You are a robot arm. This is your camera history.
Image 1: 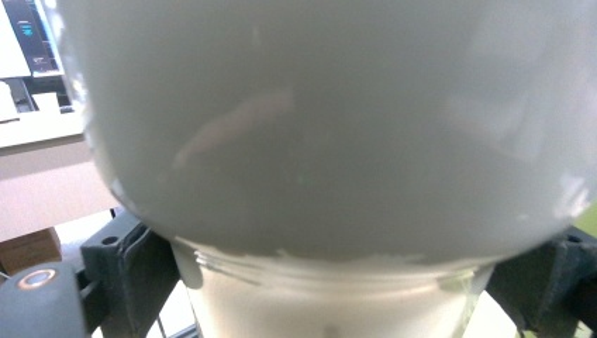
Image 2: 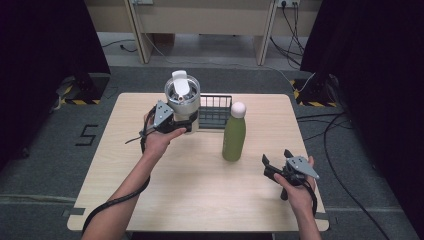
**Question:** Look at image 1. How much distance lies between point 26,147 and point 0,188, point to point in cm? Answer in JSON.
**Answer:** {"answer_cm": 17.1}

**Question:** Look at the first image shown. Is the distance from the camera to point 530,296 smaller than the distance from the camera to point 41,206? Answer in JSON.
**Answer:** {"answer": true}

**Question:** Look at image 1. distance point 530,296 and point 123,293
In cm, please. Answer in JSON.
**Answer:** {"answer_cm": 9.4}

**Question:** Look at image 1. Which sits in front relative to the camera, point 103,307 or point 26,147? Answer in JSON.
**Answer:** {"answer": "point 103,307"}

